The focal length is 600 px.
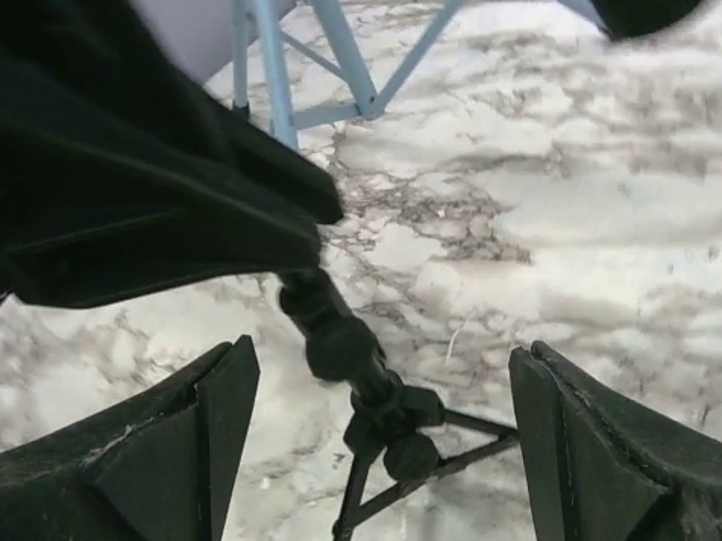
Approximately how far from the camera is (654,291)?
323 millimetres

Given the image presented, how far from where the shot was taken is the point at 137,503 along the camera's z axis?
92mm

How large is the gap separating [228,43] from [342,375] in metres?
0.77

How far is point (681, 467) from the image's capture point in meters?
0.07

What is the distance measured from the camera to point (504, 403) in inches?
12.42

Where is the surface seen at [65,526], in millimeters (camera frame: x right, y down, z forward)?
(-36, 31, 74)

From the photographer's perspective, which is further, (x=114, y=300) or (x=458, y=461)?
(x=458, y=461)

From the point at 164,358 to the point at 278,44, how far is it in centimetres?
24.0

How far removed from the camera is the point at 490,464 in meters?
0.30

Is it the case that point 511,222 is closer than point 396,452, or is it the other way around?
point 396,452

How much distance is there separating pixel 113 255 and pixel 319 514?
0.669 ft

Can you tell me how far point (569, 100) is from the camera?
0.47 meters

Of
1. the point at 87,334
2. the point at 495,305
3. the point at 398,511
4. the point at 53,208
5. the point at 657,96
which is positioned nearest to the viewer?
the point at 53,208

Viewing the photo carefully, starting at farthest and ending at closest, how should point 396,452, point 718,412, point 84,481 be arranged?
point 718,412
point 396,452
point 84,481

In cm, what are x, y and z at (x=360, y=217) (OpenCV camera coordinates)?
(0.0, -4.2, 47.3)

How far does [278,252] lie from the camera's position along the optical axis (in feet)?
0.53

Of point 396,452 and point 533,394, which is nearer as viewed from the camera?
point 533,394

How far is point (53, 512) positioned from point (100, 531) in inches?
0.47

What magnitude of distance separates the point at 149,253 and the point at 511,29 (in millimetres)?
521

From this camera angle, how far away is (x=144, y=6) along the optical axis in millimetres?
754

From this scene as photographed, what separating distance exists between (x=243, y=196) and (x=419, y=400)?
0.405 ft

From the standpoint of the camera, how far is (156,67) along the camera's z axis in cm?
13.7

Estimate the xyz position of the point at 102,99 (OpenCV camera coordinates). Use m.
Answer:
(-0.059, -0.039, 0.142)
